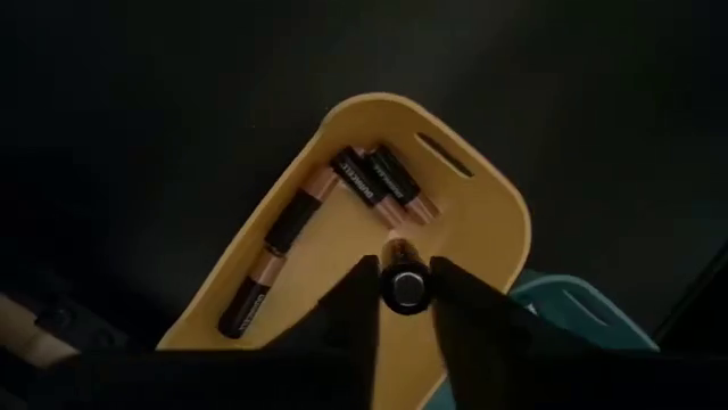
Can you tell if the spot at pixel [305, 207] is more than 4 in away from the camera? Yes.
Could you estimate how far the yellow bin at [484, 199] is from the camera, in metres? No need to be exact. Around 0.17 m.
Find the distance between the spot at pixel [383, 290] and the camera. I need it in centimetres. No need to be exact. Around 9 cm.
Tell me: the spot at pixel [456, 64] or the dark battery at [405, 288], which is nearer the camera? The dark battery at [405, 288].
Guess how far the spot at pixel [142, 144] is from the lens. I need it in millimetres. Around 182 mm.
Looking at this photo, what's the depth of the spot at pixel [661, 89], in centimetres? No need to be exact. Around 25 cm.
